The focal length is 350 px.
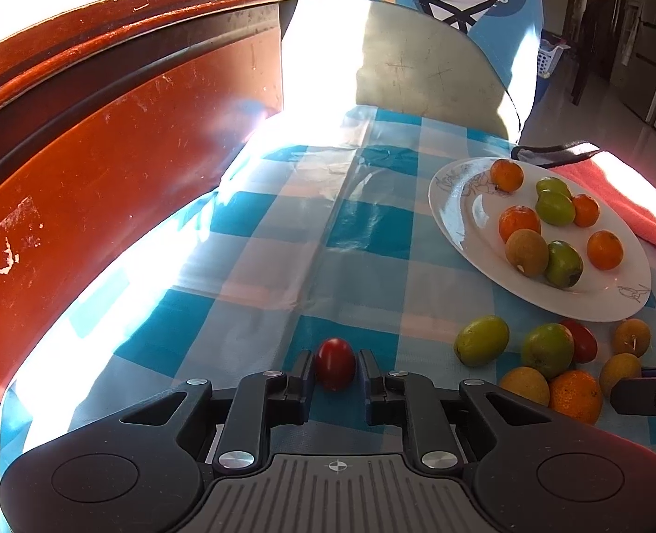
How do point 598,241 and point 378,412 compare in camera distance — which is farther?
point 598,241

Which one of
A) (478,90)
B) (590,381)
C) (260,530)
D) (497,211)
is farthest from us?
(478,90)

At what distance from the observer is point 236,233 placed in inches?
9.56

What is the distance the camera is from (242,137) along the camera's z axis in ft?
1.109

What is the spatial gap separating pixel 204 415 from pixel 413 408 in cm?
5.6

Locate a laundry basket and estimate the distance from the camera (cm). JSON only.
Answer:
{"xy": [550, 58], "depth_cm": 115.3}

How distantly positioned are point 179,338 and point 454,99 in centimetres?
38.7

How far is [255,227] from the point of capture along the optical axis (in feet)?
0.811

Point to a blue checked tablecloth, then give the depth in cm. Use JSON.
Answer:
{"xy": [362, 233], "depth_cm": 23.9}

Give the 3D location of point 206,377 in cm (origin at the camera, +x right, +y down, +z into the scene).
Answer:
(-6.3, 5.7, 16.5)

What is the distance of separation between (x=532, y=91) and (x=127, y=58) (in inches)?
16.69

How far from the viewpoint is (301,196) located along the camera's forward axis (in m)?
0.273

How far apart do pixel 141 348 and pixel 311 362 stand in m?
0.111

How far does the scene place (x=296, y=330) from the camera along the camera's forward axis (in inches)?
7.27

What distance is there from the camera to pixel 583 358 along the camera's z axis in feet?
0.501

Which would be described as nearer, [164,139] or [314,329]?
[314,329]

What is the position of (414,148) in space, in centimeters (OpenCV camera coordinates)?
(8.9, -12.3, 34.0)

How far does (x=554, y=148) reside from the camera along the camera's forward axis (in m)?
0.335

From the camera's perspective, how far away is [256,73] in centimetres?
32.6
